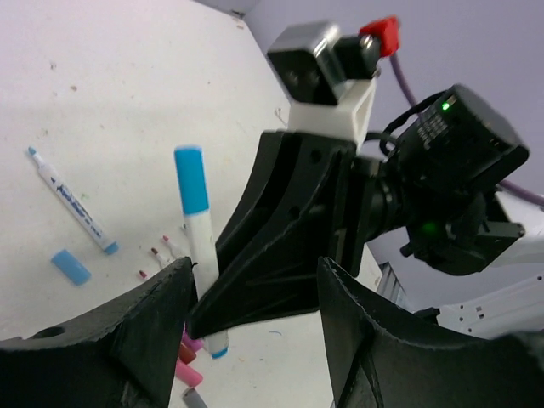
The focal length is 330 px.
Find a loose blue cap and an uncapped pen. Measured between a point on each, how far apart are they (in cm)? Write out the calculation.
Loose blue cap: pixel (70, 266), depth ≈ 26.5 cm
Uncapped pen: pixel (72, 201), depth ≈ 28.5 cm
Difference across the image ≈ 5.3 cm
Depth difference = 28.5 - 26.5 = 2.0 cm
Distance = √(difference across the image² + depth difference²) = √(5.3² + 2.0²) = 5.7 cm
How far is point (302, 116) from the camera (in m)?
0.212
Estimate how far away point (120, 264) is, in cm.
30.3
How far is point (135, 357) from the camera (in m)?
0.081
